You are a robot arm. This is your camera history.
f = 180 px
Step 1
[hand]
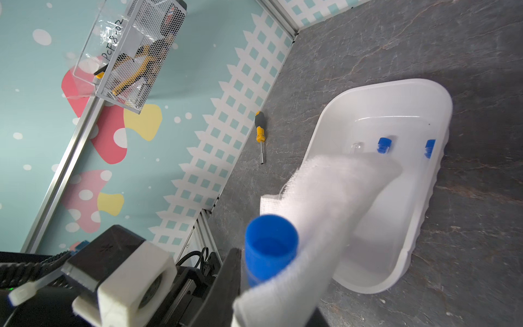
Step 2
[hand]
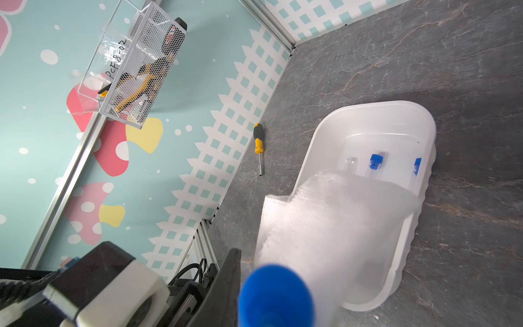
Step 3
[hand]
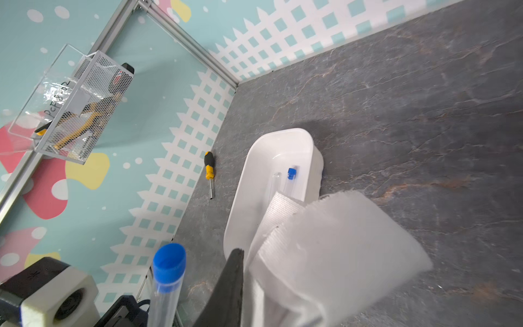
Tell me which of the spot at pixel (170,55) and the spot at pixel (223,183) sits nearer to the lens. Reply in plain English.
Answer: The spot at pixel (223,183).
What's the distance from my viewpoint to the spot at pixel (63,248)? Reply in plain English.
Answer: Looks like 54.1 cm.
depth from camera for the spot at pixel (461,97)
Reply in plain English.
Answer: Around 24.1 cm.
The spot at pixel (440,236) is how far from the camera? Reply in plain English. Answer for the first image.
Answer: Roughly 20.7 cm from the viewpoint.
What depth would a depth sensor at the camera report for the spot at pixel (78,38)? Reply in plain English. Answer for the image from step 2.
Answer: 46.2 cm from the camera.
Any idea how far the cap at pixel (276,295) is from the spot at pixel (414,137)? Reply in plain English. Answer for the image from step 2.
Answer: roughly 30.3 cm
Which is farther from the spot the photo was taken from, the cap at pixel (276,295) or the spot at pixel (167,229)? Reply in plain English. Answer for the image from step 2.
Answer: It would be the spot at pixel (167,229).
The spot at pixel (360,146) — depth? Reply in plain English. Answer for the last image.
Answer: It's about 31.0 cm away.
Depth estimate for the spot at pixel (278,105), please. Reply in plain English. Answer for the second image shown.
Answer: I'd estimate 60.6 cm.
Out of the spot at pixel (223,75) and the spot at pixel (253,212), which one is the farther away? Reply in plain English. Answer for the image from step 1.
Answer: I'd go with the spot at pixel (223,75).
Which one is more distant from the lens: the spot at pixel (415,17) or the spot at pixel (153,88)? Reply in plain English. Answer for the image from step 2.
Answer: The spot at pixel (153,88), by depth.
